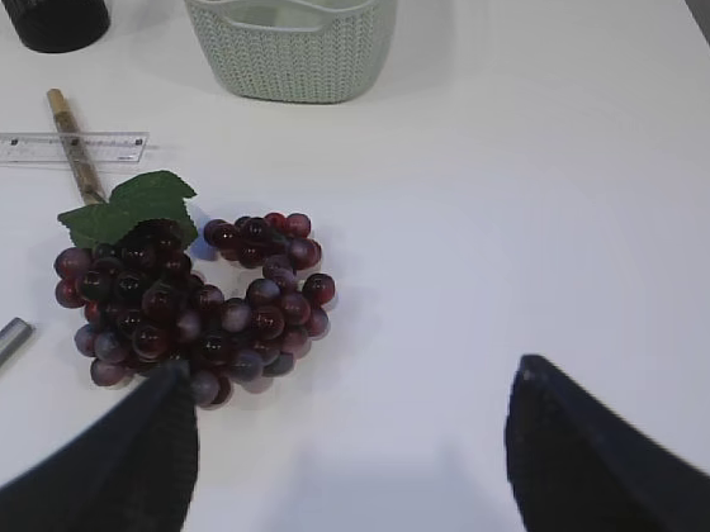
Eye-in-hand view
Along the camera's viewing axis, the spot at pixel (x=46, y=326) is 15.0 inches out.
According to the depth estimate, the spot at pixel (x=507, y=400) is 13.9 inches from the camera.
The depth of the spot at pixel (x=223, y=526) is 12.4 inches.
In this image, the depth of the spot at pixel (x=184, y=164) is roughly 18.1 inches.
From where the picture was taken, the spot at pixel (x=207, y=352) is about 12.6 inches away.
